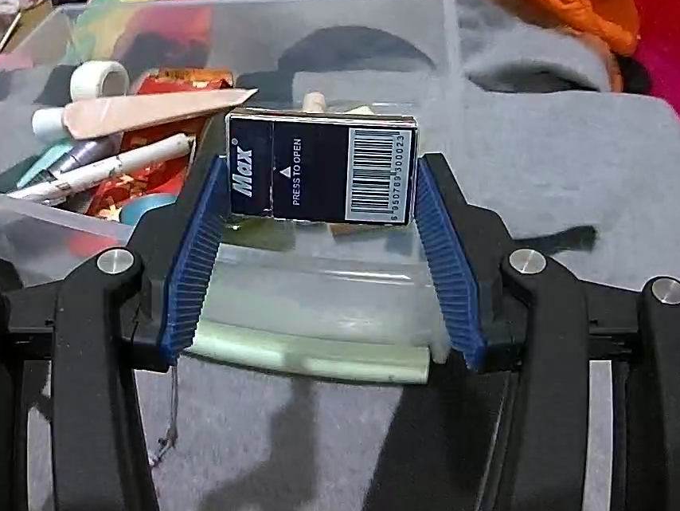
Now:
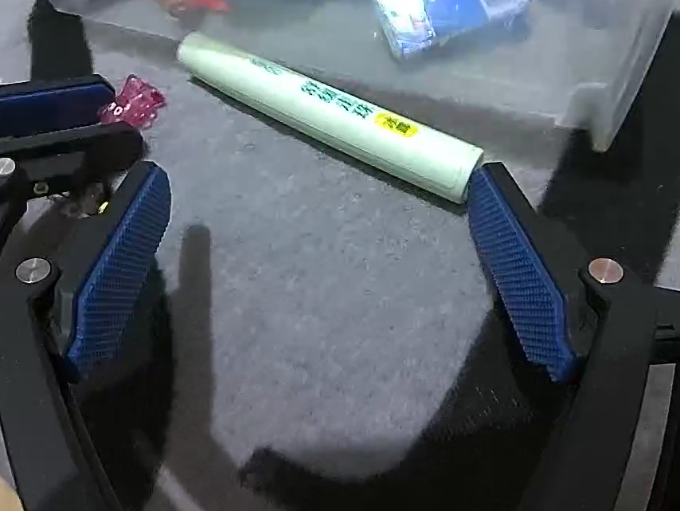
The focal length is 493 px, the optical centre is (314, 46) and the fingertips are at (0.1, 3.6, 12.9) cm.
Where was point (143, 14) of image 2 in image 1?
[68, 265]
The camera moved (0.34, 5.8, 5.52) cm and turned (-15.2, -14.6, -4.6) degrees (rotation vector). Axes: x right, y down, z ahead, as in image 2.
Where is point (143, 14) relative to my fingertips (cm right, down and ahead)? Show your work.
In image 1: (68, 265)
Lens distortion: too large to triangulate
Depth by eye: about 18.4 cm
Right of the camera: about -6.7 cm
Down from the camera: about -1.2 cm
From the fingertips = (right, down, depth) - fingertips = (-6.7, -1.2, 18.4) - (0.1, 3.6, 12.9) = (-6.8, -4.8, 5.5) cm
Between the fingers? no
